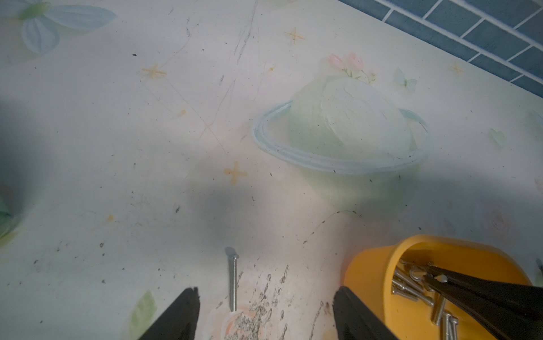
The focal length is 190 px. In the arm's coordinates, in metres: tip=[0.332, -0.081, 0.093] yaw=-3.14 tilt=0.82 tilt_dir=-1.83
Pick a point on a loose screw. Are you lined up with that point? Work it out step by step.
Loose screw: at (235, 283)
Spot straight below the gripper: (240, 271)
Error right in the picture ≈ -0.004 m
Error up in the picture ≈ -0.008 m
Picture right, in the arm's axes = (cos(yaw), sin(yaw)) = (cos(-3.14), sin(-3.14)) = (-1.000, -0.002)
Picture up, in the arm's axes = (-sin(yaw), cos(yaw)) = (0.002, -1.000)
Move = error right × picture right + error up × picture up = -0.004 × (-1.000, -0.002) + (-0.008) × (0.002, -1.000) = (0.004, 0.008) m
New position = tip + move = (0.332, -0.081) + (0.004, 0.008) = (0.336, -0.073) m
Length of the move = √(0.004² + 0.008²) = 0.009 m
Lined up (within 0.02 m)? 0.009 < 0.02, so yes
